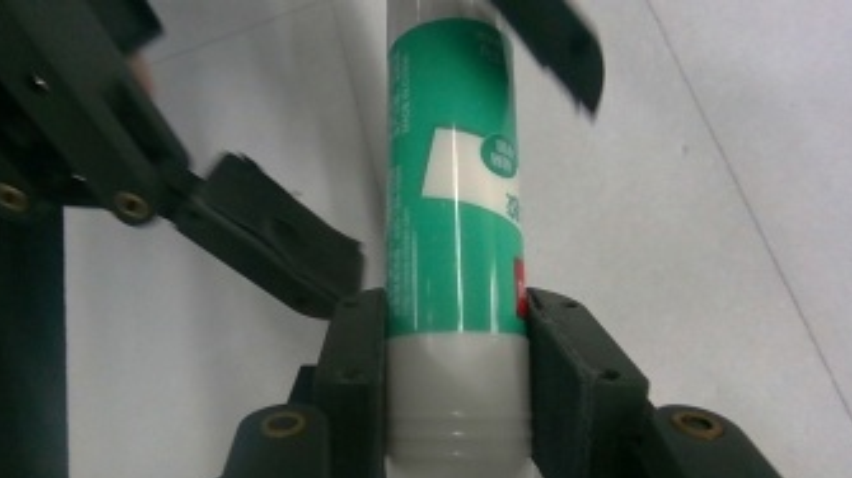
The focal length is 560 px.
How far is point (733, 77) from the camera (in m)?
0.15
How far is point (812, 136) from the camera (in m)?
0.14
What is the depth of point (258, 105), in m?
0.18
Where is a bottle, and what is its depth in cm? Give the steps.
Pixel: (456, 288)
Edge pixels: (388, 250), (523, 246)
Span in pixels = sqrt((523 - 388)^2 + (250 - 246)^2) = 135 px
Physical span: about 2.0 cm
Distance from the camera = focal length * physical span / span in pixels = 560 * 2.0 / 135 = 8.3 cm
